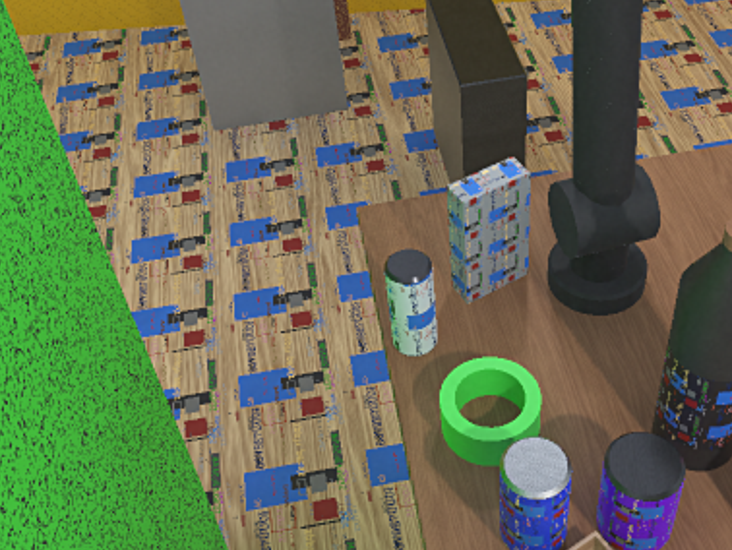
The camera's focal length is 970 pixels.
Q1. Verify: the can at [411, 301] has smaller depth from the camera than the bottle at [715, 347].
A1. no

Q2. Please tell me the depth of the surface at [672, 169] as seen from the camera. No need to be exact.
A2. ~4 feet

Q3. Estimate how far from the lens the surface at [341, 66] is. No need to be exact.
A3. ~9 feet

